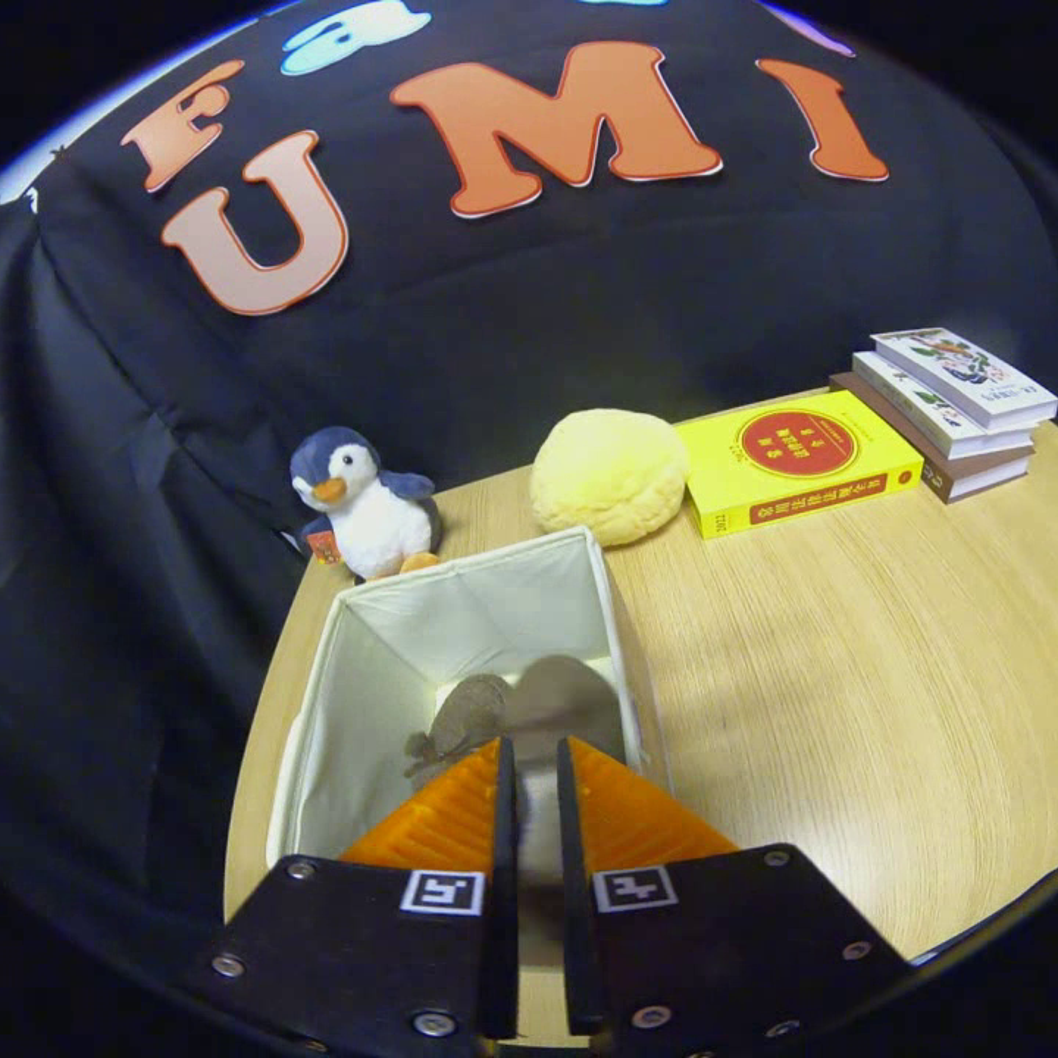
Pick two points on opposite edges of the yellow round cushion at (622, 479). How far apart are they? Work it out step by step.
Real span ≈ 15.4 cm
Edge pixels: (534, 462), (685, 492)
Span in pixels = √((685 - 534)² + (492 - 462)²) = 154 px
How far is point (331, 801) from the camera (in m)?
0.23
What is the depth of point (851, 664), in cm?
31.0
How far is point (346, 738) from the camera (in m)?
0.27
